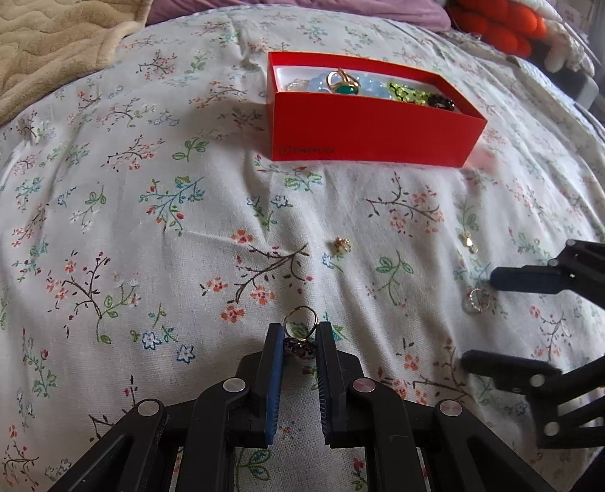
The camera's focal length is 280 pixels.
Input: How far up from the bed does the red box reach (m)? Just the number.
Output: 0.047
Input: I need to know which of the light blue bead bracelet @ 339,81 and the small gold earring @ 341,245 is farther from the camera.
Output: light blue bead bracelet
